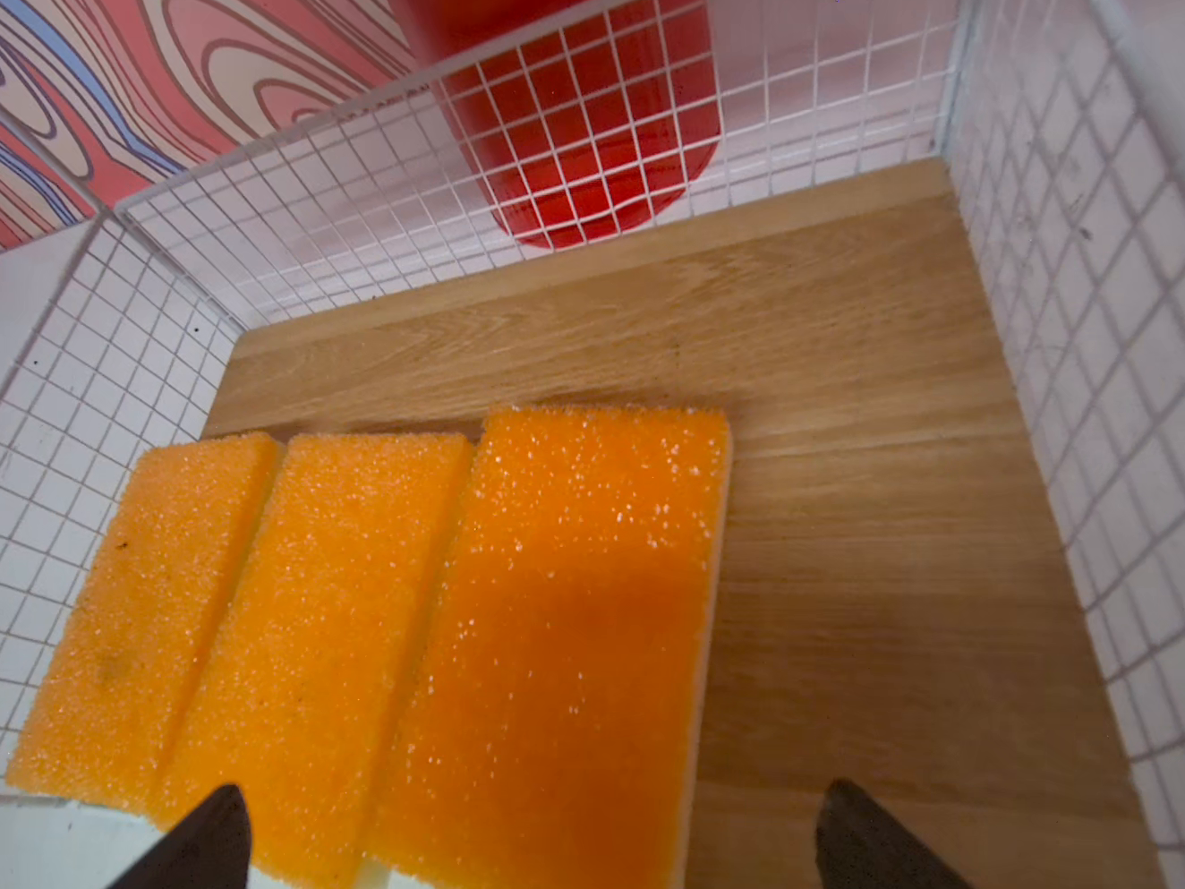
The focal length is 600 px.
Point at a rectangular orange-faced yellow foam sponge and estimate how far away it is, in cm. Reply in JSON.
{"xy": [532, 813], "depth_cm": 12.6}
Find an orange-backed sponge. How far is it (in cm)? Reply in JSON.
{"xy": [304, 682], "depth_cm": 16.4}
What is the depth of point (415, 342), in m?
0.239
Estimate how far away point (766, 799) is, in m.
0.129
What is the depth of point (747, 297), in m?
0.187
